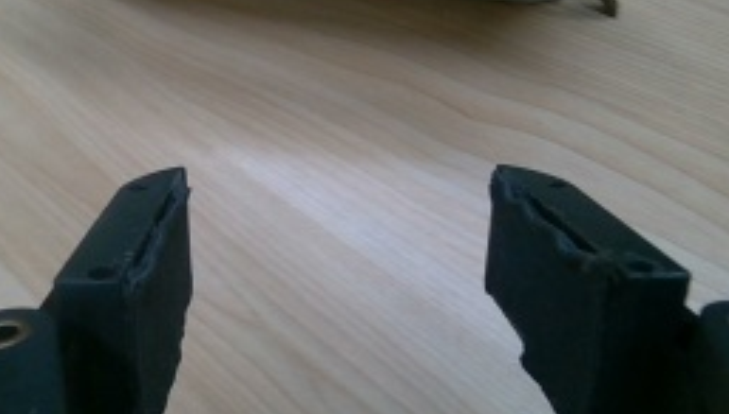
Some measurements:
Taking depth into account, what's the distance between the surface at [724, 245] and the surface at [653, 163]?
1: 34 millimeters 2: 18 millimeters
1
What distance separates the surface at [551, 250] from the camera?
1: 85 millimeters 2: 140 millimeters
1
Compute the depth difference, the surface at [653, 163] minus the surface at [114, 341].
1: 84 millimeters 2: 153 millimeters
2
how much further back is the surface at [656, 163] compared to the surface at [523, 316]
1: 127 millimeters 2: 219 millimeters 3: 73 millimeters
1
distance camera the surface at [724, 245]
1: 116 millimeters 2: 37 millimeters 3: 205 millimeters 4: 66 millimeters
3
